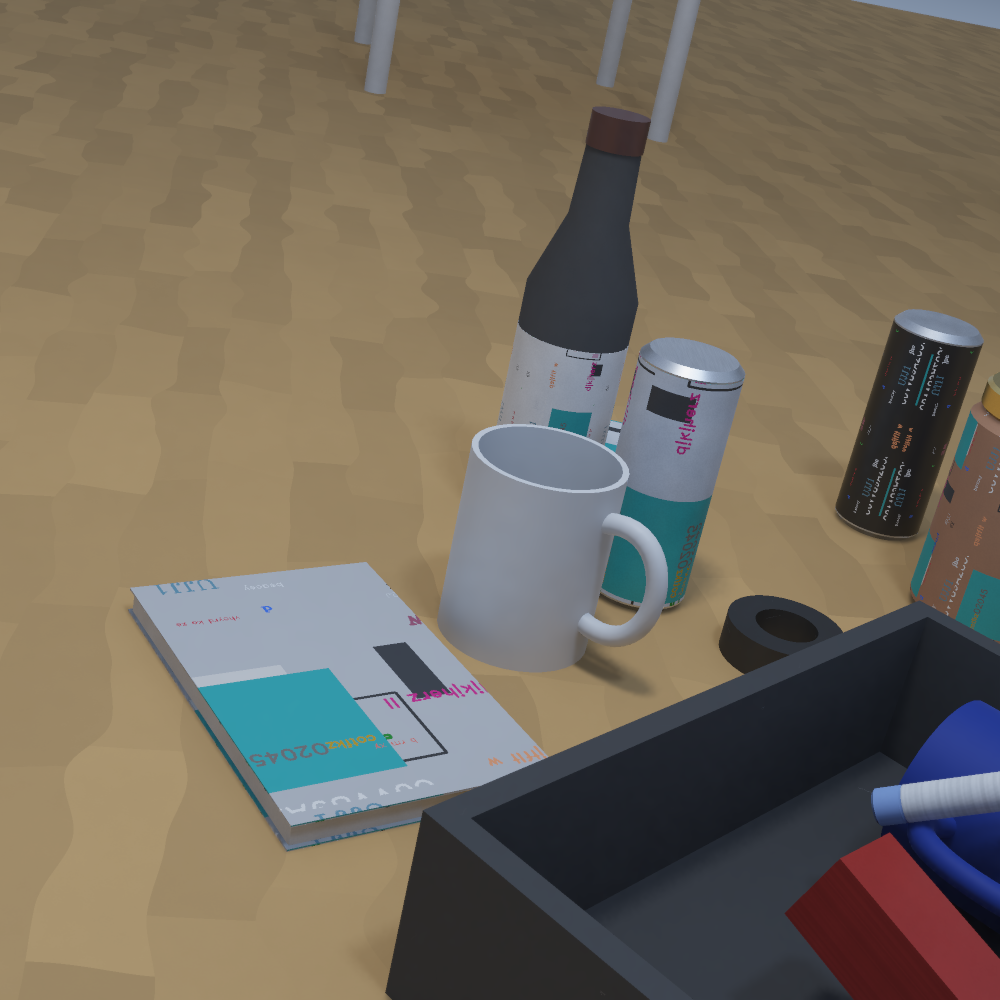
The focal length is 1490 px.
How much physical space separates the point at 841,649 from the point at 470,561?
173mm

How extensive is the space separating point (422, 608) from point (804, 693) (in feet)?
0.684

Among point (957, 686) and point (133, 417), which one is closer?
point (957, 686)

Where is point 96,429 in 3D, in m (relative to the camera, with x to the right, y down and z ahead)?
(-0.228, -0.040, 0.845)

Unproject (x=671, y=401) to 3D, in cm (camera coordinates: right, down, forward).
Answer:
(8.3, -4.7, 72.0)

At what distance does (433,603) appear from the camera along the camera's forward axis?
29.03 inches

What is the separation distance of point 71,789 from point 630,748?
0.689ft

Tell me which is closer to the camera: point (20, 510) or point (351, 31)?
point (20, 510)

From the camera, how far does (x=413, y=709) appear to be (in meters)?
0.627

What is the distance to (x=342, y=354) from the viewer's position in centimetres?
102.9

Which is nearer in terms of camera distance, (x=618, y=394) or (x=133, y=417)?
(x=133, y=417)

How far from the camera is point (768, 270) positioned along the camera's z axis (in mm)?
1468

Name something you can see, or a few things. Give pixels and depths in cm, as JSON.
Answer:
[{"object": "can", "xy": [671, 458], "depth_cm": 73.1}, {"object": "book", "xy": [329, 698], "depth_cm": 62.2}]

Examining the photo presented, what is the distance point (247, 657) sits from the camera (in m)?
0.639

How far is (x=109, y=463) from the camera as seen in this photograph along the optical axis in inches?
31.85

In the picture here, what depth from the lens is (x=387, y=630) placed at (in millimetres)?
681

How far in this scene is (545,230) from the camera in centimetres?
144.4

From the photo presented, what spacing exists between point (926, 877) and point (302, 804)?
0.733 feet
